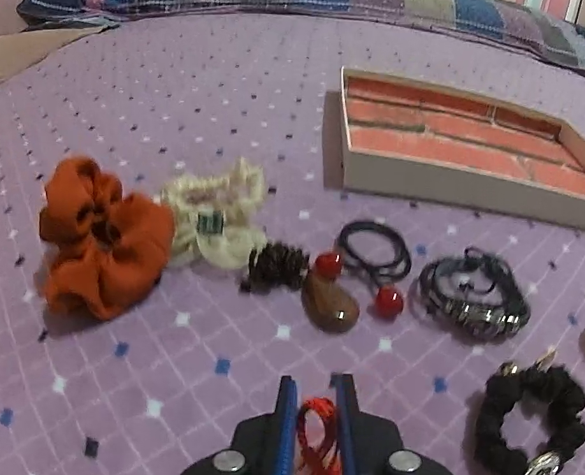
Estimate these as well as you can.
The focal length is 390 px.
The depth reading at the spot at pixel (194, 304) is 20.4 centimeters.
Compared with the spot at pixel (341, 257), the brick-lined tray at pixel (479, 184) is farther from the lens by 5.4 centimeters.
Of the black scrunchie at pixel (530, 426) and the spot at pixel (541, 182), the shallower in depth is the black scrunchie at pixel (530, 426).
